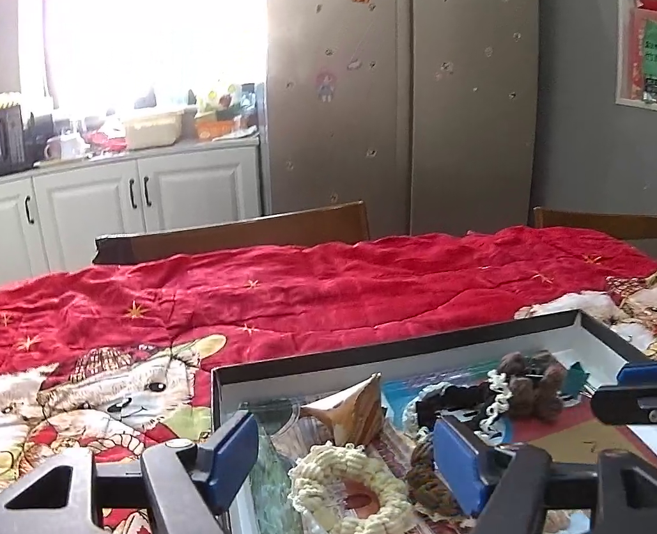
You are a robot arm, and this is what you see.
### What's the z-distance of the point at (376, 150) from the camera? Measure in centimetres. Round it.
about 145 centimetres

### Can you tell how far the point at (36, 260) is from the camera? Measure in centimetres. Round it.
about 169 centimetres

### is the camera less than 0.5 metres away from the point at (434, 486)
yep

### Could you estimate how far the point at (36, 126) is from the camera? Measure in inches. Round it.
about 65 inches

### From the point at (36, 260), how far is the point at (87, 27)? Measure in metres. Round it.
about 1.12 metres

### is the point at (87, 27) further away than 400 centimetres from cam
nope

